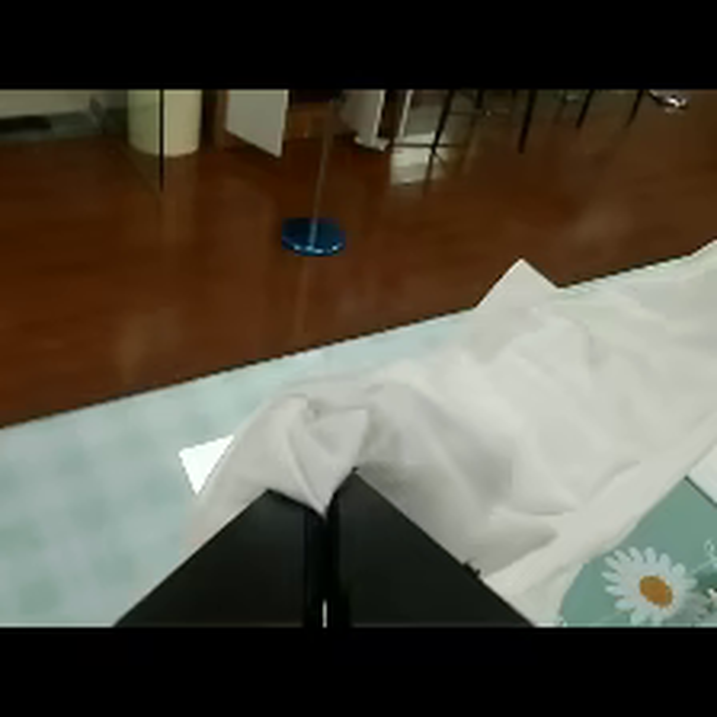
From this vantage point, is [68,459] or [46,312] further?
[46,312]

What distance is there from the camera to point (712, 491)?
995mm

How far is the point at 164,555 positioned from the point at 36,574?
0.124 m

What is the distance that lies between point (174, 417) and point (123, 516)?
15.1 centimetres

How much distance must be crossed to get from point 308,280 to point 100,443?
118.9cm

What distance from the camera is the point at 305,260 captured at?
6.799 feet

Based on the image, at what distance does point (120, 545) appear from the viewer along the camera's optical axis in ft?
2.599

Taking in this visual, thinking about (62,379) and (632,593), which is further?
(62,379)

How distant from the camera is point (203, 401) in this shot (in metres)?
0.954

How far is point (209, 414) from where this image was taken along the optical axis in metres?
0.940

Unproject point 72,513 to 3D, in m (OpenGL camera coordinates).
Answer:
(-0.275, -0.150, -0.808)

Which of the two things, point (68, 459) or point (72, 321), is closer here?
point (68, 459)

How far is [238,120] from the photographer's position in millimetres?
2304

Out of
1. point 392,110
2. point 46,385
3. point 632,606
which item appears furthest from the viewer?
point 392,110

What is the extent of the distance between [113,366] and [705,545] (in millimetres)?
1209

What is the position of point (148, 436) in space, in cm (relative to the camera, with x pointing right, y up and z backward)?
(-21.6, -7.7, -89.9)

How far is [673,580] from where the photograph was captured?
864 millimetres

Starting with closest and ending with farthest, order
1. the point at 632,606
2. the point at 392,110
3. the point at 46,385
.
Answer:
1. the point at 632,606
2. the point at 46,385
3. the point at 392,110

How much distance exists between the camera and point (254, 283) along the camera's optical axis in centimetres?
196.2

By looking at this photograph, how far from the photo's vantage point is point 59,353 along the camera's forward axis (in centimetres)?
166.9

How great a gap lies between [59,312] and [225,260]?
0.454m

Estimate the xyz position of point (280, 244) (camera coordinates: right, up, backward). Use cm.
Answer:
(-14.7, 34.6, -210.5)

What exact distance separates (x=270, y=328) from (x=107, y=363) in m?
0.392
